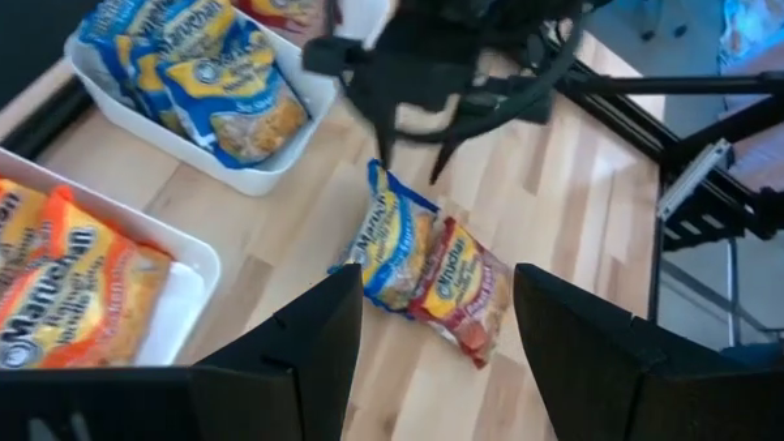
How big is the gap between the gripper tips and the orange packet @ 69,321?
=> Roughly 27.9 cm.
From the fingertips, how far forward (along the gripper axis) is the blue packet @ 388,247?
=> Roughly 29.0 cm.
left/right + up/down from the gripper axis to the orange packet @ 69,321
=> 22.3 cm to the left, 10.4 cm down.
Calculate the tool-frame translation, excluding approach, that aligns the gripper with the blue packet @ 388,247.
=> 2.3 cm to the left, 12.4 cm down.
